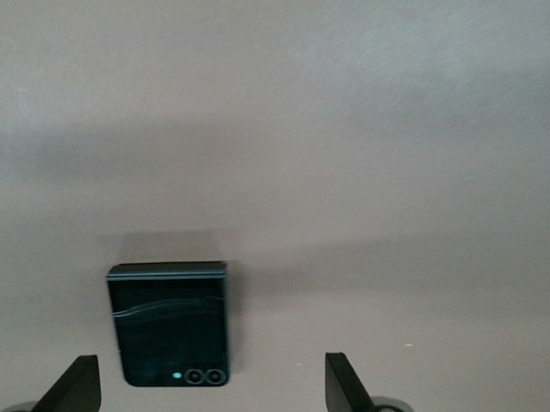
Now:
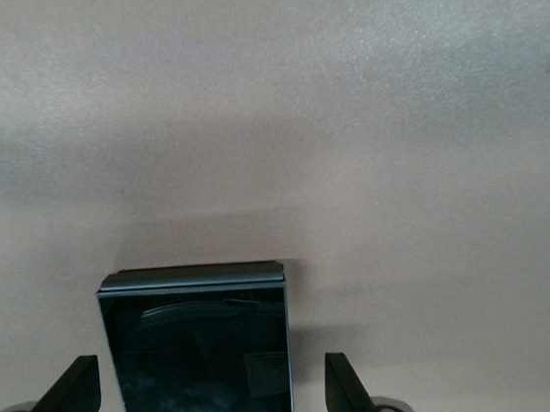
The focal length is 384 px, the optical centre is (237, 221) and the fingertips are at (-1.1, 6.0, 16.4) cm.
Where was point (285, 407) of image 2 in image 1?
[225, 356]
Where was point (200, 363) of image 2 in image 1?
[171, 325]
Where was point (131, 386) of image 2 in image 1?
[125, 339]
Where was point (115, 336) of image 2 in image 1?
[116, 306]
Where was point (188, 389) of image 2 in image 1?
[162, 343]
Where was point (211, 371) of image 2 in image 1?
[178, 331]
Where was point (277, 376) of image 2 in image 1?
[220, 336]
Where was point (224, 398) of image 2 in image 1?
[185, 349]
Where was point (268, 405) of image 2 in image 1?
[214, 354]
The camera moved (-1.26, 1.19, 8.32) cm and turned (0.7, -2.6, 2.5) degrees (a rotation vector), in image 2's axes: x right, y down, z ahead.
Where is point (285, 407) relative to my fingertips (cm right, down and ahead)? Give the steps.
In image 1: (225, 356)
Lens distortion: small
Corrected for the turn = (225, 356) rotated by (-0.7, 2.6, -2.5) degrees = (248, 361)
Parallax in y = 361 − 407 = -46 px
Pixels from centre = 361 − 221 = 140 px
Depth = (focal length × move down − pixels from centre × move ahead) / parallax = (384 × 1.19 − 140 × 8.32) / (-46) = (456.96 − 1164.8) / (-46) = -707.84 / (-46) = 15.4 cm
Right of the camera = (x − centre x) × depth / focal length = (285 − 237) × 15.4 / 384 = 1.9 cm
Down from the camera = (y − centre y) × depth / focal length = (407 − 221) × 15.4 / 384 = 7.5 cm
From the fingertips = (right, down, depth) − fingertips = (1.9, 7.5, 15.4) − (-1.1, 6.0, 16.4) = (3.0, 1.5, -1.0) cm
Between the fingers? maybe
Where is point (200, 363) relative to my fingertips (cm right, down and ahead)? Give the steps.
In image 1: (171, 325)
Lens distortion: small
Corrected for the turn = (171, 325) rotated by (-0.7, 2.6, -2.5) degrees = (193, 332)
Parallax in y = 332 − 363 = -31 px
Pixels from centre = 332 − 221 = 111 px
Depth = (focal length × move down − pixels from centre × move ahead) / parallax = (384 × 1.19 − 111 × 8.32) / (-31) = (456.96 − 923.52) / (-31) = -466.56 / (-31) = 15.1 cm
Right of the camera = (x − centre x) × depth / focal length = (200 − 237) × 15.1 / 384 = -1.5 cm
Down from the camera = (y − centre y) × depth / focal length = (363 − 221) × 15.1 / 384 = 5.6 cm
From the fingertips = (right, down, depth) − fingertips = (-1.5, 5.6, 15.1) − (-1.1, 6.0, 16.4) = (-0.4, -0.4, -1.3) cm
Between the fingers? yes
